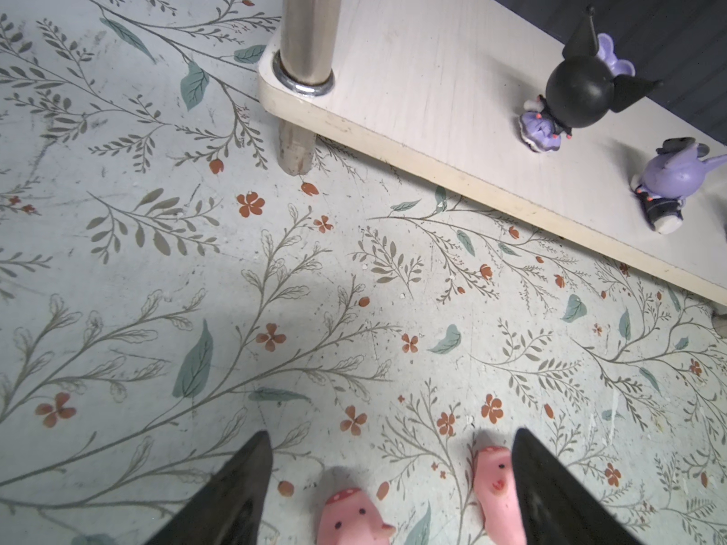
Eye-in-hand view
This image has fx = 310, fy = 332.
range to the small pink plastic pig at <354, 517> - 13.6 cm
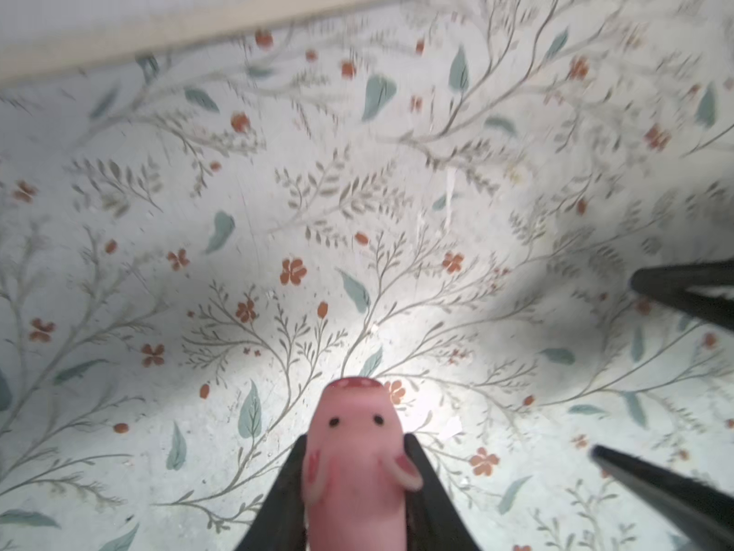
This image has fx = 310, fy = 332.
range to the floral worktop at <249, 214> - 19.0 cm
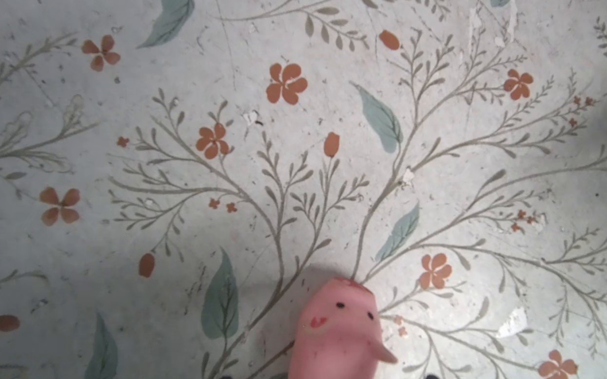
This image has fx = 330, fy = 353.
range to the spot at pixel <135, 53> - 13.1 cm
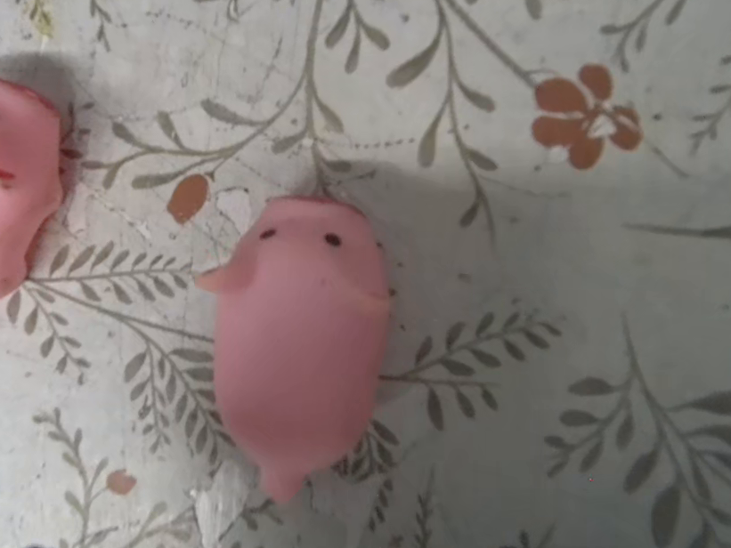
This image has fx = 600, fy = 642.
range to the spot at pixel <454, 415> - 12.4 cm
